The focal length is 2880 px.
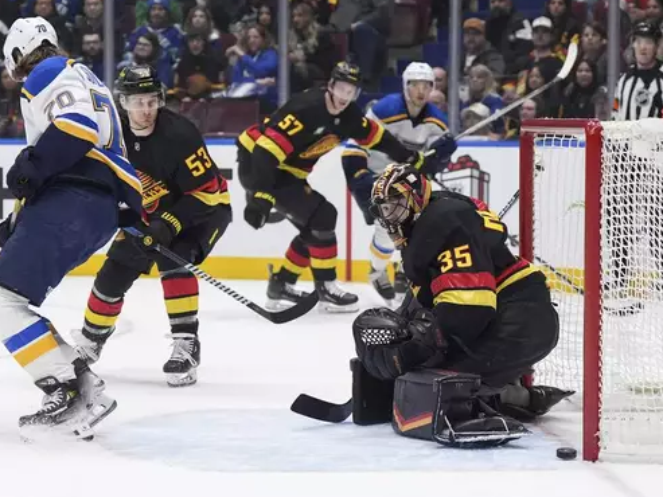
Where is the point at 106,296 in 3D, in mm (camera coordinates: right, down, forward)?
(-759, 161, 9744)

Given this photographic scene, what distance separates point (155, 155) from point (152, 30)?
7.35 metres

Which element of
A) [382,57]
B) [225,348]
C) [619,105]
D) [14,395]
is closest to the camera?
[14,395]

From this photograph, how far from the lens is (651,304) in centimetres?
816

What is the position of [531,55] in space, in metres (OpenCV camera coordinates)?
(1.12, -1.08, 16.06)

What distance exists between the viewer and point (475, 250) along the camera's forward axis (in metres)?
7.49

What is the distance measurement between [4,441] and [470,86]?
8.47 m

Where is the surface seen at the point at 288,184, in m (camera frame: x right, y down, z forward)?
(-0.20, -0.30, 13.41)

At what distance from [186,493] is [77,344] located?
3.42 meters

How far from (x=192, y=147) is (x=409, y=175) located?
220 centimetres

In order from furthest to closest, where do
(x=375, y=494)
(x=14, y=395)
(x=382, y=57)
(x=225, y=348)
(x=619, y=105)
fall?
(x=382, y=57)
(x=619, y=105)
(x=225, y=348)
(x=14, y=395)
(x=375, y=494)

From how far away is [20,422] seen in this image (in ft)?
25.4

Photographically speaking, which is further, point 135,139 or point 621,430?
point 135,139

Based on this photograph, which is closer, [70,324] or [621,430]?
[621,430]

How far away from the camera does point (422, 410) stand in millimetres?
7565

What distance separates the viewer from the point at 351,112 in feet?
43.3

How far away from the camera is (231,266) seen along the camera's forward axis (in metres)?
16.3

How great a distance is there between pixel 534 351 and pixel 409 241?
485 mm

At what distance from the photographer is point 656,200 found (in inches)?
310

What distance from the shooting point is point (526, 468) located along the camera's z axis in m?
7.08

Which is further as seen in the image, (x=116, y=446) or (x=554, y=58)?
(x=554, y=58)

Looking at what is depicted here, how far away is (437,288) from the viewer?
753cm

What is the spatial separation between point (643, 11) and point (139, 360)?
532cm
